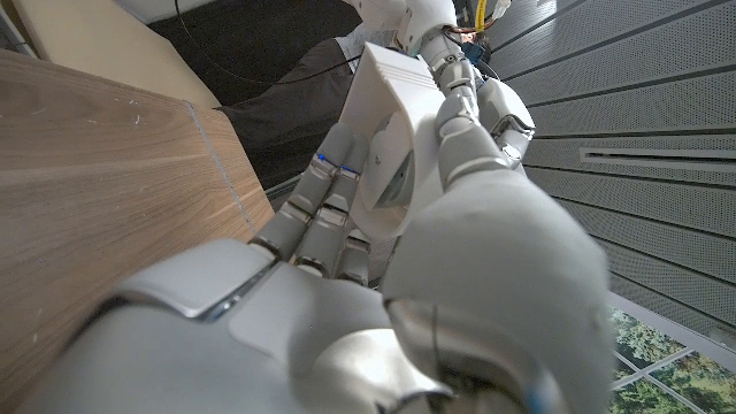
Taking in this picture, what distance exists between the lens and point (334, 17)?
1.995 meters

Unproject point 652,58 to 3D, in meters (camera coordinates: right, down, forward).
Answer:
(1.111, -0.578, 1.013)

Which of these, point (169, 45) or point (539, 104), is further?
point (169, 45)

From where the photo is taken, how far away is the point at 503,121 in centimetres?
22.2

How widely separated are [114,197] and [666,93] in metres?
1.687

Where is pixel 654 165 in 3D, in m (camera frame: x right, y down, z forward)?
(1.257, -0.209, 1.135)

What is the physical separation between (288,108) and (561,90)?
62.26 inches

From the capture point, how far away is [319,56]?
5.109ft

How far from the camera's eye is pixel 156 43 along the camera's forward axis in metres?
1.726

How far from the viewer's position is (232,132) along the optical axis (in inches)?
31.12

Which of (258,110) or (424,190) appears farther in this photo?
(258,110)

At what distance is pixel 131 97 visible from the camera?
0.397 metres

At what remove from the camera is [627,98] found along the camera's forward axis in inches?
44.99

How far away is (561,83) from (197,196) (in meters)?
1.774

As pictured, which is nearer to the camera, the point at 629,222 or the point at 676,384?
the point at 676,384

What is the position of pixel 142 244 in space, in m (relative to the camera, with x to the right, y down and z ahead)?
(-0.280, 0.032, 0.310)

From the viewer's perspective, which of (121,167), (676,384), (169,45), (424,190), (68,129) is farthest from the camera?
(169,45)

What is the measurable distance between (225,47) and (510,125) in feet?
7.912

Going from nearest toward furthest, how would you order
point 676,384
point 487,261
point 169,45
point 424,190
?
point 487,261
point 424,190
point 676,384
point 169,45

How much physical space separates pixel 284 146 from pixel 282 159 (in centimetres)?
14.0

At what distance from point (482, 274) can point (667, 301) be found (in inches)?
77.09

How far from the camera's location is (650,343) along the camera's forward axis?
0.549 metres

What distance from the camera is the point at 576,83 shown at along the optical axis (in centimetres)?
132.7
